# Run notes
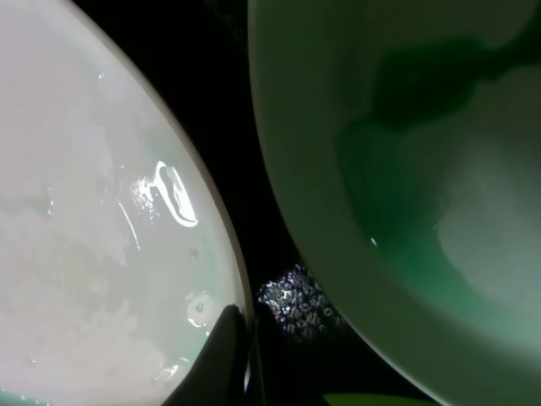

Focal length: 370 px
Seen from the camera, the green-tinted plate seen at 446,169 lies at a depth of 3.2 in.
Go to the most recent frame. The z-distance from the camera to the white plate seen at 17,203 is 3.9 in.
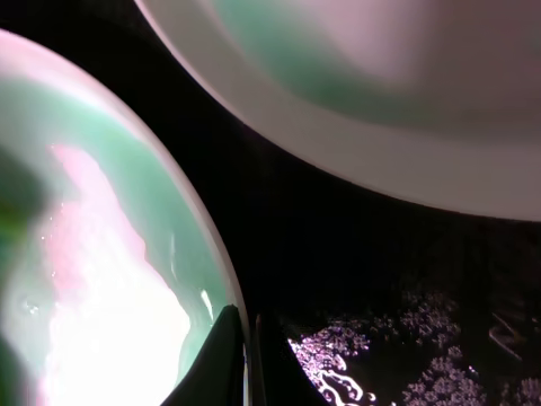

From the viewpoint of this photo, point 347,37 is 3.4 in away.
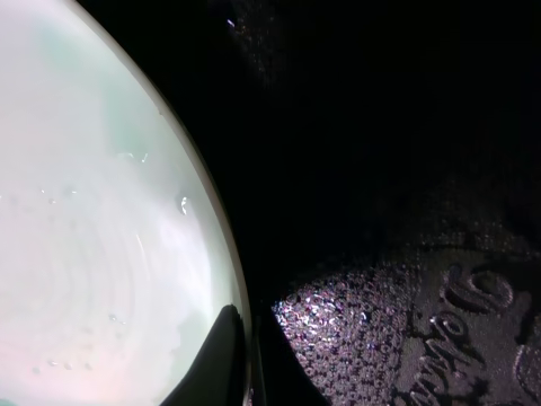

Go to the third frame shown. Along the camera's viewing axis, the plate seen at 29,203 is 4.1 in out.
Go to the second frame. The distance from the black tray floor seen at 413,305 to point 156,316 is 2.9 in.
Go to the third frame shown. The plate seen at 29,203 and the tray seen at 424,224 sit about 4.3 in from each other.
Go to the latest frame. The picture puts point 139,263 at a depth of 4.1 in.
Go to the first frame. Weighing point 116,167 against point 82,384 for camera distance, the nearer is point 116,167.
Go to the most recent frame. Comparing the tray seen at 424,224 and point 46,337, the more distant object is point 46,337.
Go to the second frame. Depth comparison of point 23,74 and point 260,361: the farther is point 23,74.
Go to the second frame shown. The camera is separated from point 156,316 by 4.4 in.
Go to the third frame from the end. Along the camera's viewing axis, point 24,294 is 4.6 in out.
